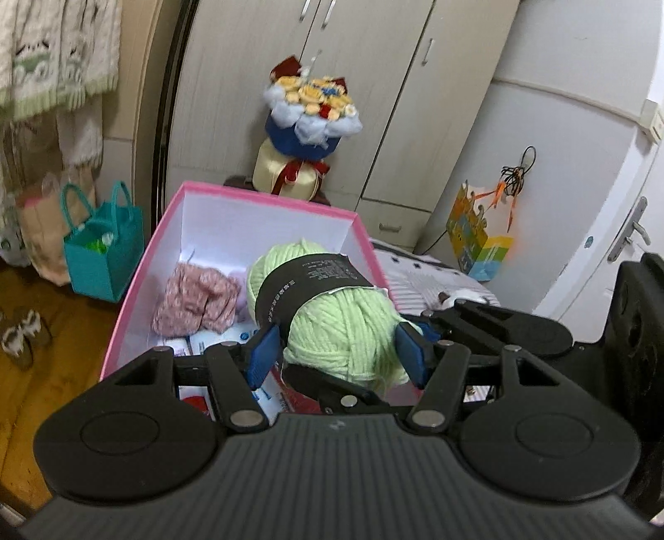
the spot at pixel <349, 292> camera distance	14.9 centimeters
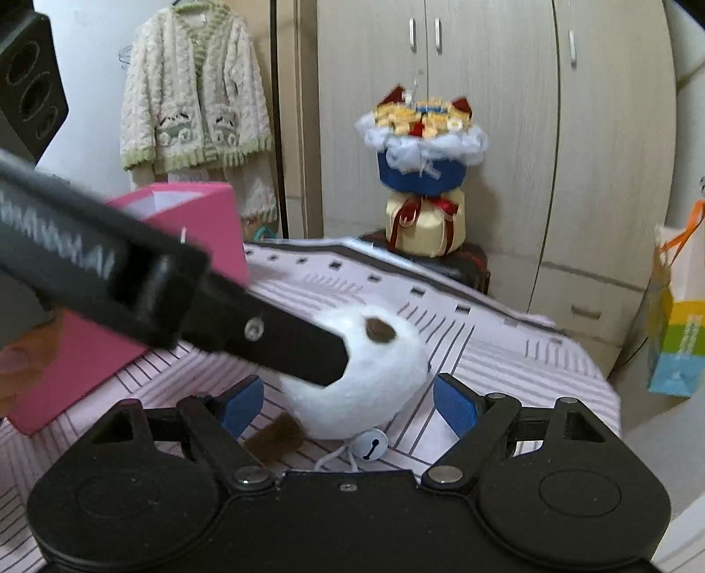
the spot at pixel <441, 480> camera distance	5.4 centimeters
